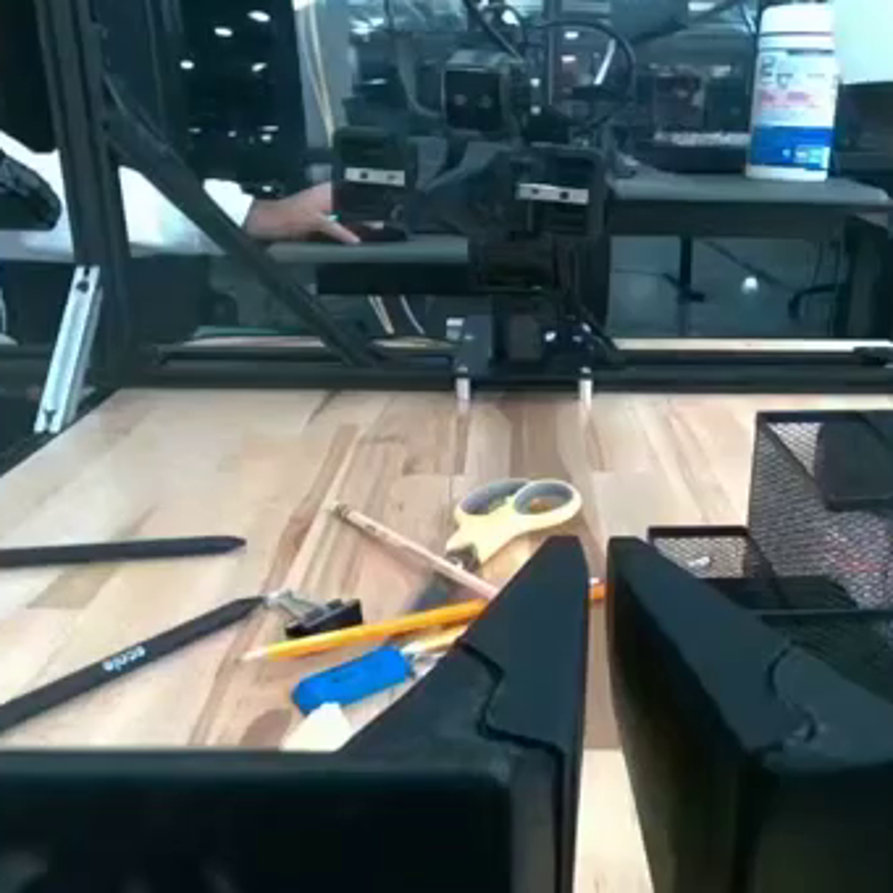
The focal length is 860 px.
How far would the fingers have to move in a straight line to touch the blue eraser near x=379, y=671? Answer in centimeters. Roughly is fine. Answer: That's about 29 centimeters.
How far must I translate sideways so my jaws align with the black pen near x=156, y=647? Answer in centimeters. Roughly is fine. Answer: About 18 centimeters left, I think.
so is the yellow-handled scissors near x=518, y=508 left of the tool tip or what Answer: yes
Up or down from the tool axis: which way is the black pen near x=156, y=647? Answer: To aim directly at the black pen near x=156, y=647, the end effector must shift, in its own frame, down.
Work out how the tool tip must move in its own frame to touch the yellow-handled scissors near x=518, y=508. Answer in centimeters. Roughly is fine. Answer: Go 2 centimeters left, 18 centimeters down and 38 centimeters forward.
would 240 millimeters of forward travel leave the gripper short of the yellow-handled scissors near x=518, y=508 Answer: yes
